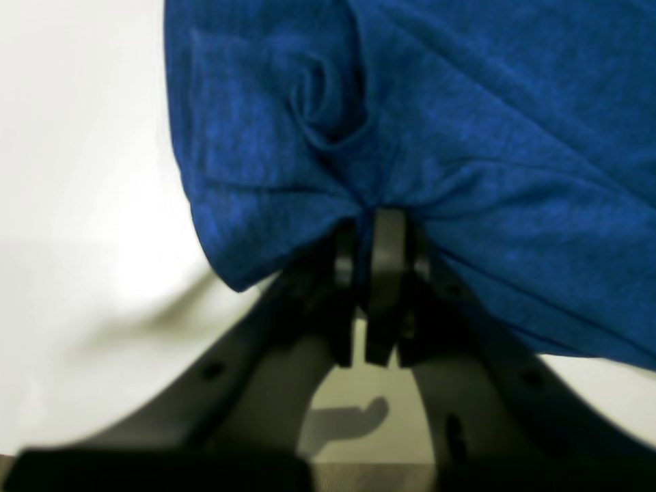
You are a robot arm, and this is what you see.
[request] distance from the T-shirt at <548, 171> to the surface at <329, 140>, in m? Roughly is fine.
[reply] 0.07 m
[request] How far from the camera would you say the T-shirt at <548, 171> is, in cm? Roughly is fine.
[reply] 12 cm
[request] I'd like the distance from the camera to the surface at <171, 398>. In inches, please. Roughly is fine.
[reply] 2 in
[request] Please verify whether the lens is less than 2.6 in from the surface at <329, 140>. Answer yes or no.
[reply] no
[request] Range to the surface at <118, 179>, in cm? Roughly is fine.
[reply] 12 cm
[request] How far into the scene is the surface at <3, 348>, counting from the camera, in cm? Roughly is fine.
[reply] 13 cm
